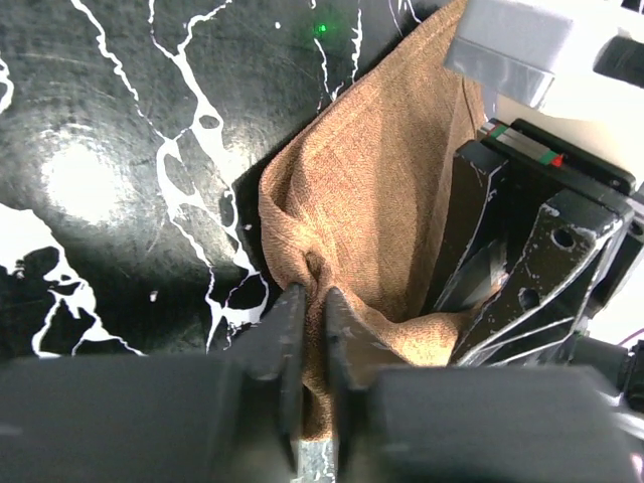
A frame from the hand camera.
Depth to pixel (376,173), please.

18 cm.

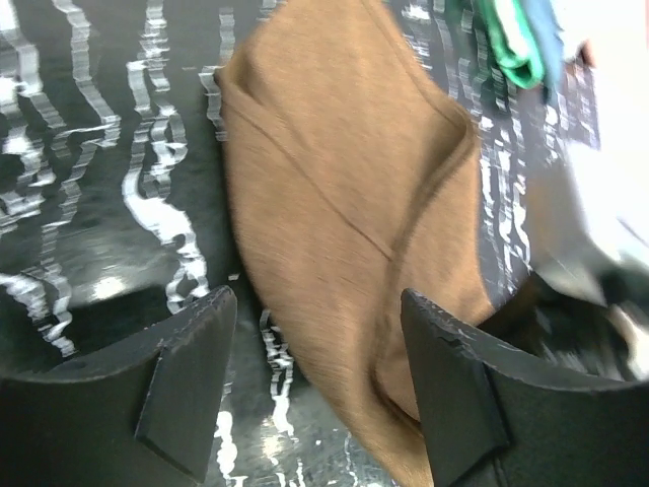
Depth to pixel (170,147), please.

18 cm.

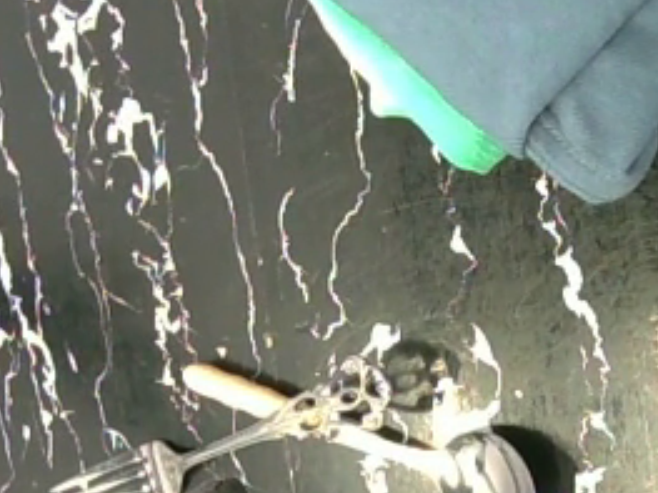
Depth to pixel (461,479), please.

29 cm.

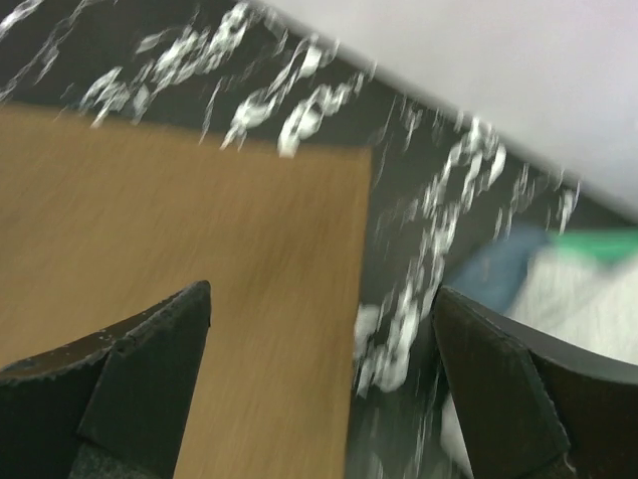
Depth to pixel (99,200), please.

29 cm.

